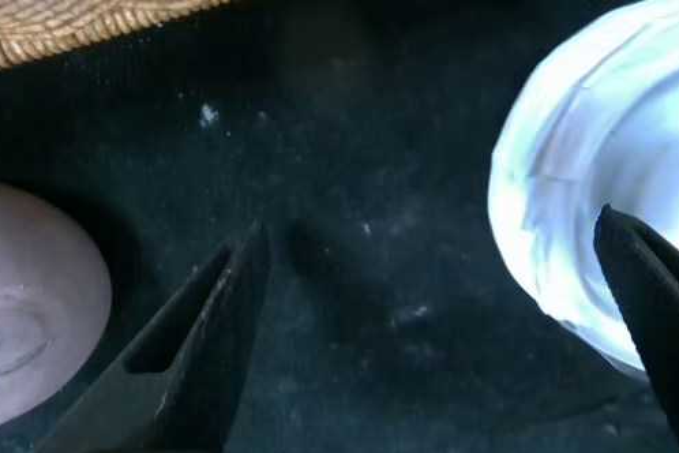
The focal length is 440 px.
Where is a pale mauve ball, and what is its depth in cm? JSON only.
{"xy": [23, 314], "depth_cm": 10.7}
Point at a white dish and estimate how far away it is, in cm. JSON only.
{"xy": [678, 178], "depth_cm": 12.7}
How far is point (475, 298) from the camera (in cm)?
15.2
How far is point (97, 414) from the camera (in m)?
0.066
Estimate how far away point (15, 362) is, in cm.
10.9
